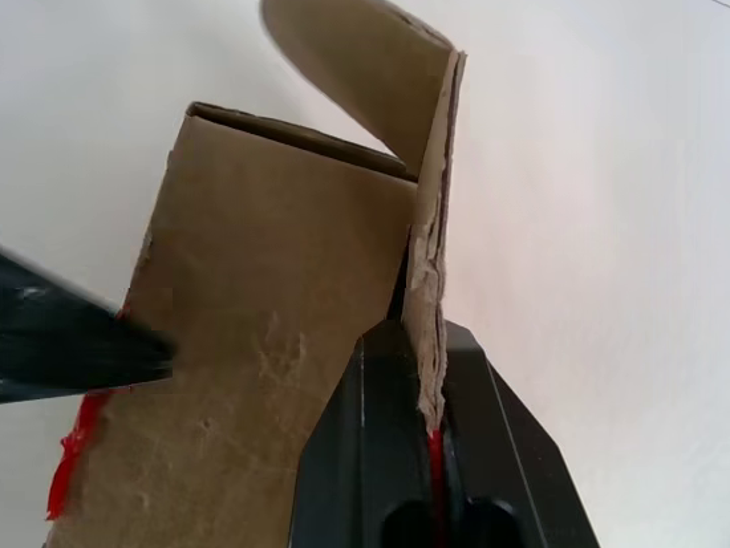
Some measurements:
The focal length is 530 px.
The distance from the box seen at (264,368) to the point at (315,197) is 36 mm.
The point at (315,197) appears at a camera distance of 106 mm.
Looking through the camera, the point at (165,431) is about 99 mm away.
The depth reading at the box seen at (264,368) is 102 mm.
